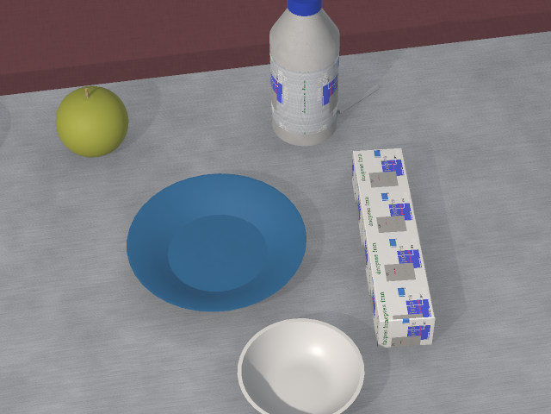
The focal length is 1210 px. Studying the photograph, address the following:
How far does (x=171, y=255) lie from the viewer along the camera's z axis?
1014mm

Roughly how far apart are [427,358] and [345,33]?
5.272 feet

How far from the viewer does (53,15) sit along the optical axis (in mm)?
2537

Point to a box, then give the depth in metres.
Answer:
(392,249), 0.973 metres

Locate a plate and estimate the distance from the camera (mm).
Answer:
(216, 242), 1023 mm

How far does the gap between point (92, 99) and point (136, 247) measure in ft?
0.482

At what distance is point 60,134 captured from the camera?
3.511 ft

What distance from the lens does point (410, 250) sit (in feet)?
3.188

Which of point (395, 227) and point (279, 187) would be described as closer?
point (395, 227)

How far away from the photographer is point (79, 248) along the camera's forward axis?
40.40 inches

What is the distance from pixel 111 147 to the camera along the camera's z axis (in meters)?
1.075

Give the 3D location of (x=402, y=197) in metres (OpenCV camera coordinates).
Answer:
(0.106, -0.008, 1.010)

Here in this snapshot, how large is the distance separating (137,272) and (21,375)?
12.2cm

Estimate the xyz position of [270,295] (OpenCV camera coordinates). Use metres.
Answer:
(-0.004, 0.070, 0.964)

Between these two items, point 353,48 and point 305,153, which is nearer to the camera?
point 305,153

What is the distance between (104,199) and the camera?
1063mm

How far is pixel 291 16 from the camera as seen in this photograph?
1017mm

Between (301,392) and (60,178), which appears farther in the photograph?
(60,178)

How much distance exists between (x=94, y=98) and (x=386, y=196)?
0.887 ft
